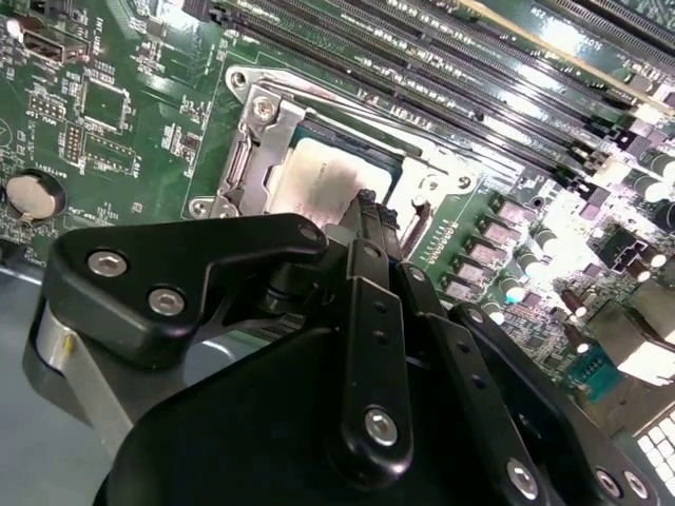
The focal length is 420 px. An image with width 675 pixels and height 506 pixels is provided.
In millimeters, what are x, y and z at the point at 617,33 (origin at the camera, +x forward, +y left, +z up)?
(133, -91, 70)

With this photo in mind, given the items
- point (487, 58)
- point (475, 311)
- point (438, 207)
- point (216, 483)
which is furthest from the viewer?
point (438, 207)

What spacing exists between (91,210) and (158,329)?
0.465ft

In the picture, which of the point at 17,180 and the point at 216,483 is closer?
the point at 216,483

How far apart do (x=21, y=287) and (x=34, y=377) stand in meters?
0.137

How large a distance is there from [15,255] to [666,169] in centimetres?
27.6

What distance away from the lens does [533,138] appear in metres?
0.154

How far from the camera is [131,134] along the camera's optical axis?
163mm

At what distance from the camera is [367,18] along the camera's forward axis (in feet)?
0.449

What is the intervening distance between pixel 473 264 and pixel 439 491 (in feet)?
0.408

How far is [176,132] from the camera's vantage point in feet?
0.531

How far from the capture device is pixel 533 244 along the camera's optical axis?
0.179 m

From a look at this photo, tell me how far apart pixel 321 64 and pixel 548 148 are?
0.089 metres

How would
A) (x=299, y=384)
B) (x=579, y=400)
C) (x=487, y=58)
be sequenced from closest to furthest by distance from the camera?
1. (x=299, y=384)
2. (x=487, y=58)
3. (x=579, y=400)

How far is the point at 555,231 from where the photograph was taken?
175mm

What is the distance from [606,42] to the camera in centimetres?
13.8

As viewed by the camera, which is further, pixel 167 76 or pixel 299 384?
pixel 167 76

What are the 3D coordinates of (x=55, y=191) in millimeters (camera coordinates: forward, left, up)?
(172, 117, 25)

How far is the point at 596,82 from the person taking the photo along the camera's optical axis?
143mm

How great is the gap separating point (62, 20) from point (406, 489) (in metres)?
0.177

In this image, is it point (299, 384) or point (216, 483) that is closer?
point (216, 483)

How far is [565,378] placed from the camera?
0.214 m

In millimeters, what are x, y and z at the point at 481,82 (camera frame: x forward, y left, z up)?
(146, -51, 59)
